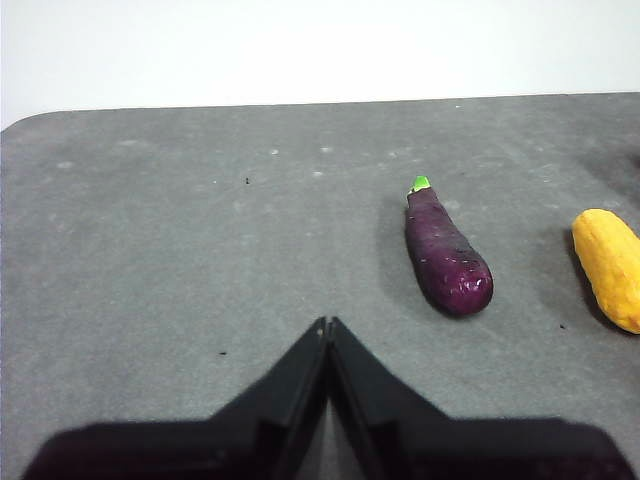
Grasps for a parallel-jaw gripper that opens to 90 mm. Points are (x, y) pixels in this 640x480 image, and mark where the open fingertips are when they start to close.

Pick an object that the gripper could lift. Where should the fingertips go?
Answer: [[380, 247], [481, 249]]

